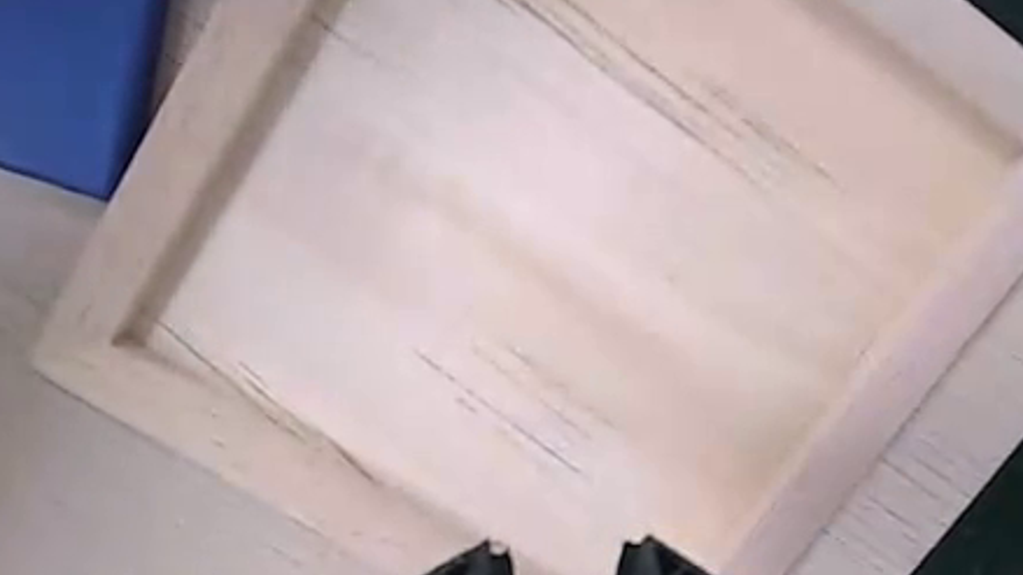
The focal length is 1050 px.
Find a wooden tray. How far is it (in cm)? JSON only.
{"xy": [562, 226], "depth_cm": 16.8}
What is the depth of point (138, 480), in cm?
18.1
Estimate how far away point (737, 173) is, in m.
0.166
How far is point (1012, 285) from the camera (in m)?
0.173
